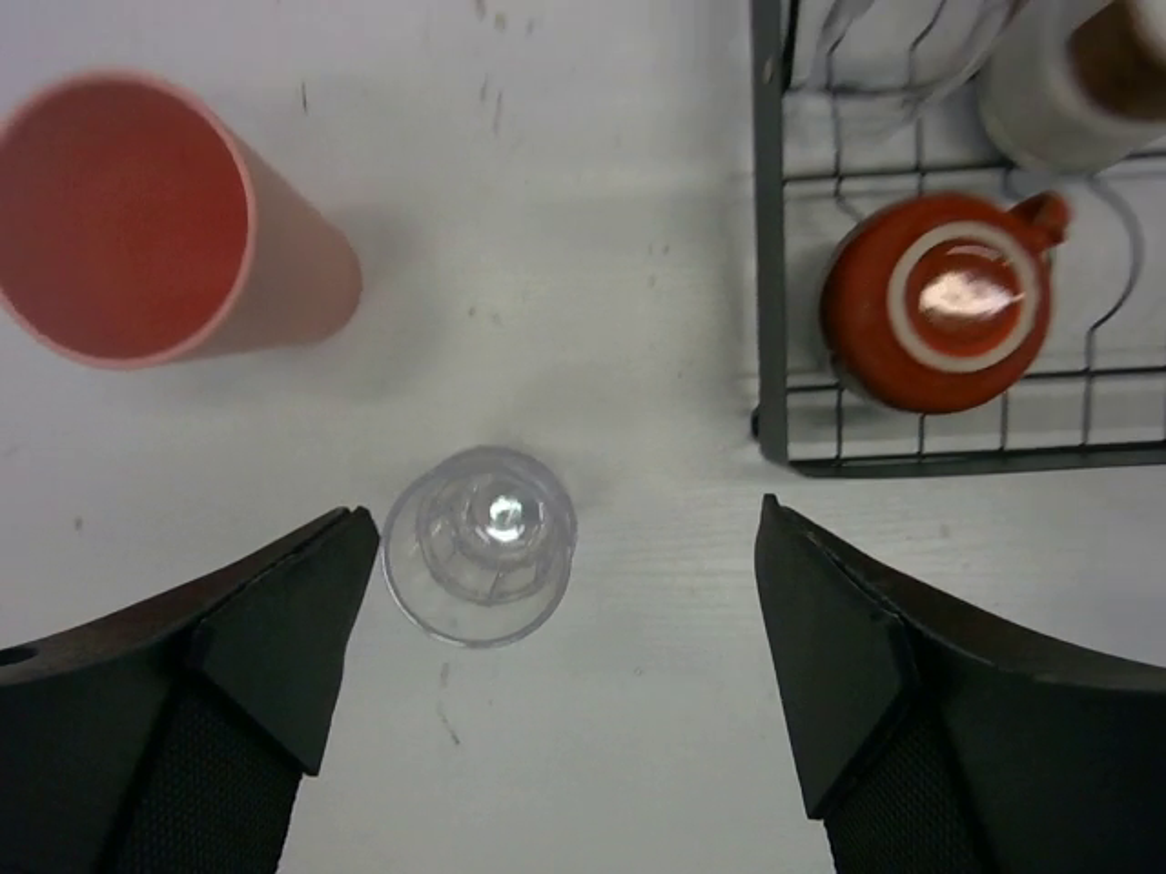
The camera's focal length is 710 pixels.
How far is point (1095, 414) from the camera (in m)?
0.32
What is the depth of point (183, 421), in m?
0.34
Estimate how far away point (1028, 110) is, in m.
0.27
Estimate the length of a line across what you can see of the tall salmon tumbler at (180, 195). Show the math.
Actual span ~ 7.7 cm
Opposite edges: (180, 90), (180, 357)
Span in the image = 357 - 90 = 267 px
